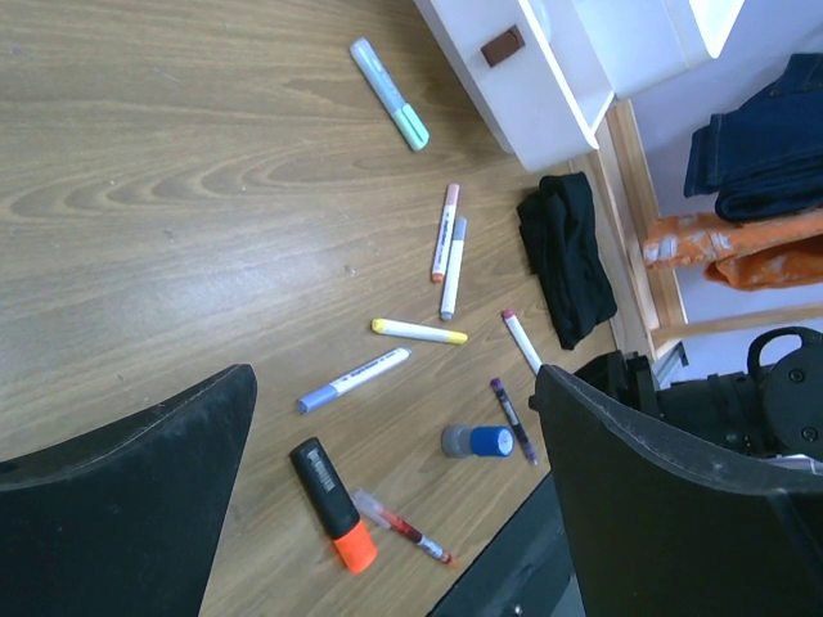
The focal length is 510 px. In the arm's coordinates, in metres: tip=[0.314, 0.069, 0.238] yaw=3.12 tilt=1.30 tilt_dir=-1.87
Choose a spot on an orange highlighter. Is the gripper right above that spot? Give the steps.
Orange highlighter: pixel (332, 504)
Where the gripper would land: (141, 427)
Gap right in the image ~ 0.135 m
Gap up in the image ~ -0.047 m
Image right, in the arm's axes = (cos(yaw), sin(yaw)) = (cos(3.12), sin(3.12)) = (-1.000, 0.022)
Image up, in the arm's axes = (-sin(yaw), cos(yaw)) = (-0.022, -1.000)
Move = gap right * image right + gap up * image up = 0.135 * (-1.000, 0.022) + (-0.047) * (-0.022, -1.000) = (-0.134, 0.050) m
Goal = tip + move = (0.314, 0.069) + (-0.134, 0.050) = (0.180, 0.119) m
Distance to move = sqrt((-0.134)**2 + 0.050**2) = 0.143 m
Lined up (within 0.02 m)? 0.143 >= 0.02, so no
